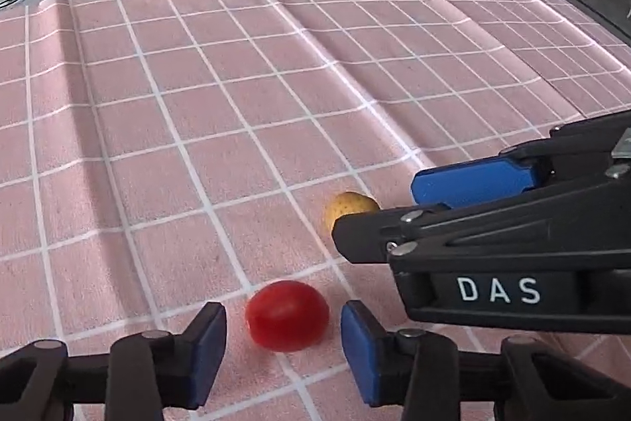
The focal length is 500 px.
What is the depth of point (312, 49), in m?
0.34
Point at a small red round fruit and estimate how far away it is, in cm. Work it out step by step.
Position in the image: (286, 316)
Edge pixels: (246, 316), (329, 316)
Span in pixels = 329 - 246 = 83 px
Physical span ~ 3.0 cm
Distance = focal length * physical span / span in pixels = 500 * 3.0 / 83 = 18.1 cm
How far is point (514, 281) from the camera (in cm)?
9.7
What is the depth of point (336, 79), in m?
0.32
